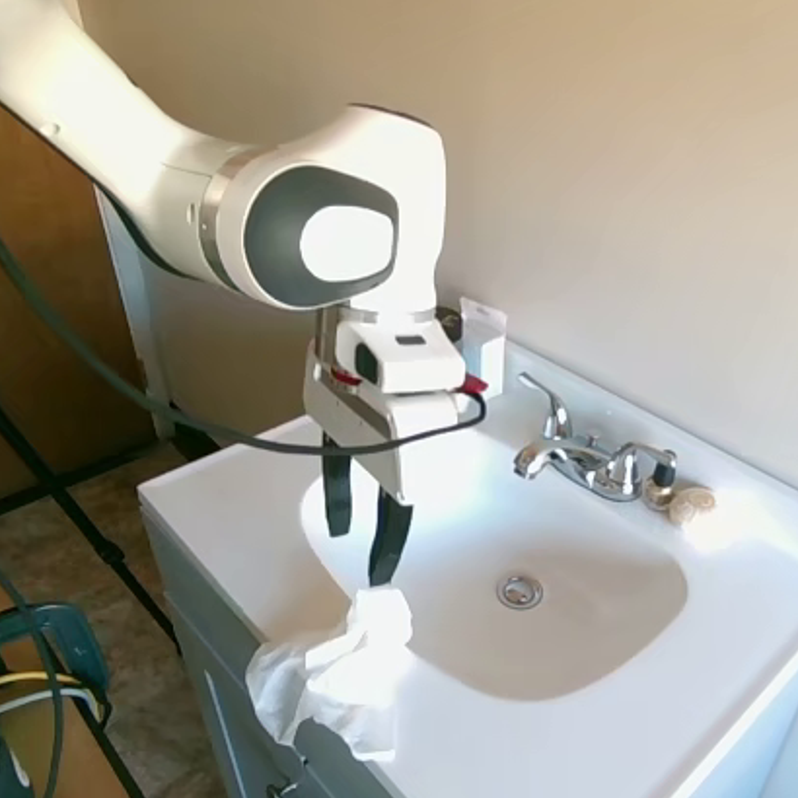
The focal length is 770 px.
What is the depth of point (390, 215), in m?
0.481
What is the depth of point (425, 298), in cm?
55.2
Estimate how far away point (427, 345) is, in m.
0.541
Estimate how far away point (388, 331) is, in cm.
53.8
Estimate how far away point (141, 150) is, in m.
0.475
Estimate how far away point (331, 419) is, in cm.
62.4
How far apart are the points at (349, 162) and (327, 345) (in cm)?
13.5
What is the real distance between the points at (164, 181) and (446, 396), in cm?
22.6
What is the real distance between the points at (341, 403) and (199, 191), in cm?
19.7
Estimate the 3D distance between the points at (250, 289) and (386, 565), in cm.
24.5
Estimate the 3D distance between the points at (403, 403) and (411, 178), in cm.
15.0
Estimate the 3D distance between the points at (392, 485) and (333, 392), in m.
0.118
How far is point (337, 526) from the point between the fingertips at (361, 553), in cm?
4.1
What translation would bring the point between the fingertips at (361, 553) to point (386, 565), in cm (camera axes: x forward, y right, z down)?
-4.5, 2.8, 0.2
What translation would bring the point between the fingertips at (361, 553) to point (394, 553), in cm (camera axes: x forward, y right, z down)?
-4.7, 3.4, -0.8
